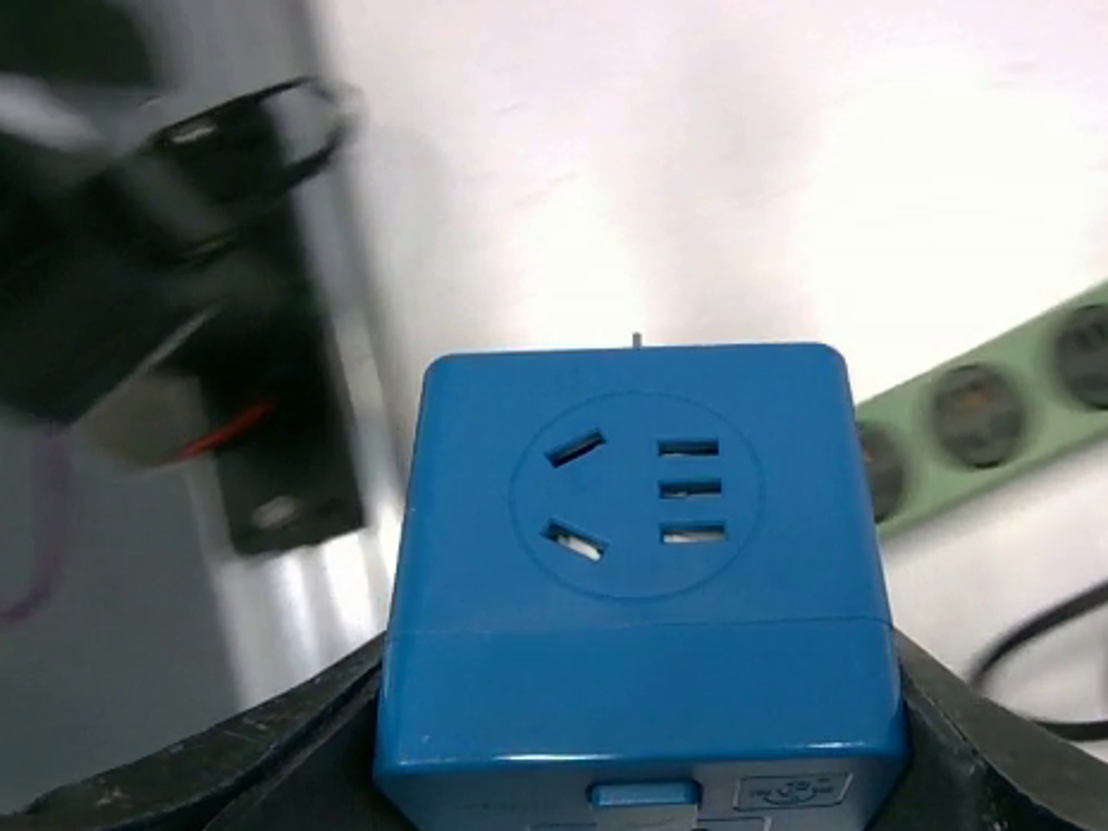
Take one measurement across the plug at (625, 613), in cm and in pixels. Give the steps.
Actual size ≈ 5.8 cm
Edges: (389, 622), (886, 605)
Size in pixels = √((886 - 389)² + (622 - 605)²) = 497 px
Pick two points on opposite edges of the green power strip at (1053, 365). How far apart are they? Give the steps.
Actual size ≈ 4.6 cm
Edges: (1031, 321), (1091, 441)
Size in pixels = √((1091 - 1031)² + (441 - 321)²) = 134 px
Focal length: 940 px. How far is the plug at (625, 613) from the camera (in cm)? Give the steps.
Distance = focal length · actual size / size in pixels = 940 · 5.8 / 497 = 11.0 cm
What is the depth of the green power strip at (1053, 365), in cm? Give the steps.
Distance = focal length · actual size / size in pixels = 940 · 4.6 / 134 = 32.3 cm
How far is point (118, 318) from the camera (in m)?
0.286
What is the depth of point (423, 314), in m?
0.403
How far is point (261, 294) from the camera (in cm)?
36.8
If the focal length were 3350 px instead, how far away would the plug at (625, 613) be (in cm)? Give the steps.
Distance = focal length · actual size / size in pixels = 3350 · 5.8 / 497 = 39.1 cm
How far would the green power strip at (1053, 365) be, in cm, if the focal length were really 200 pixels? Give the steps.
Distance = focal length · actual size / size in pixels = 200 · 4.6 / 134 = 6.9 cm
